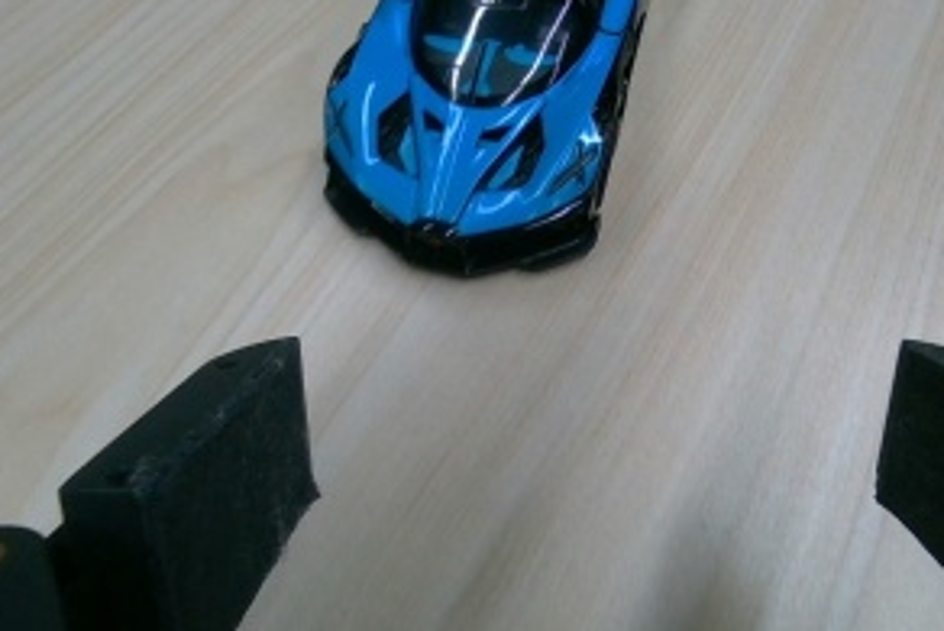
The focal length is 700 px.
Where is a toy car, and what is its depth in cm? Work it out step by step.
Pixel: (480, 85)
Edges: (344, 58), (619, 119)
Apparent size = sqrt((619 - 344)**2 + (119 - 58)**2) = 282 px
Physical size ~ 6.6 cm
Distance = focal length * physical size / apparent size = 700 * 6.6 / 282 = 16.4 cm
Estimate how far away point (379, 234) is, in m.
0.165
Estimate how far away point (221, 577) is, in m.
0.071
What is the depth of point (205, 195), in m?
0.175
